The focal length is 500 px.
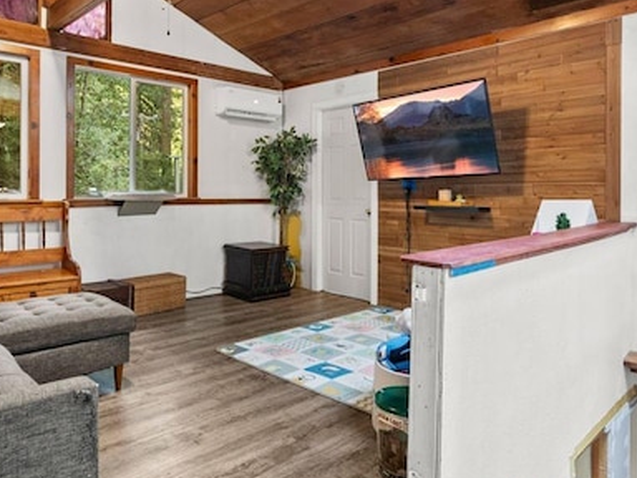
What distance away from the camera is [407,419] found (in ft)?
6.84

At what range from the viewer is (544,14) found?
372 centimetres

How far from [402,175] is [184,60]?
100 inches

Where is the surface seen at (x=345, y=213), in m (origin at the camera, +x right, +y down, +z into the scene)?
(0.29, -0.30, 5.52)

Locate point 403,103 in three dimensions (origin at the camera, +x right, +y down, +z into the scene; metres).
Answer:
(0.74, -1.19, 4.30)

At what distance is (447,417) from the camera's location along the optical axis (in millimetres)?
1799

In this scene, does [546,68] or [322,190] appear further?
[322,190]

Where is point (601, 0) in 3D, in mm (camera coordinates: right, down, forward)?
(2001, -1696, 3500)

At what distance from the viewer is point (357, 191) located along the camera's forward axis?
5378 millimetres

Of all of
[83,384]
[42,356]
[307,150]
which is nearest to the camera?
[83,384]

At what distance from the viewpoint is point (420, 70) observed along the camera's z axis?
181 inches

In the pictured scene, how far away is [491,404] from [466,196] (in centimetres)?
269

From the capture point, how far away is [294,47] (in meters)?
5.14

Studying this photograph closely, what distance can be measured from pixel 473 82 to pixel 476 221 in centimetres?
123

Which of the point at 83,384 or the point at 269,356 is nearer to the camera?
the point at 83,384

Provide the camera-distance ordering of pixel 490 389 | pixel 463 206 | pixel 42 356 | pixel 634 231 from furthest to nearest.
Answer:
1. pixel 463 206
2. pixel 634 231
3. pixel 42 356
4. pixel 490 389

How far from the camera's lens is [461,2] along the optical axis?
3860 mm

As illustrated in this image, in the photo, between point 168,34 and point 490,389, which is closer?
point 490,389

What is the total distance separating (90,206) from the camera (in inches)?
177

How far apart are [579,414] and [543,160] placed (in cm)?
191

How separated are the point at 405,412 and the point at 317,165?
12.9 feet

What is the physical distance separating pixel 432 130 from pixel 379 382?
249 centimetres

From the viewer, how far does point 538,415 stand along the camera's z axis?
2418mm
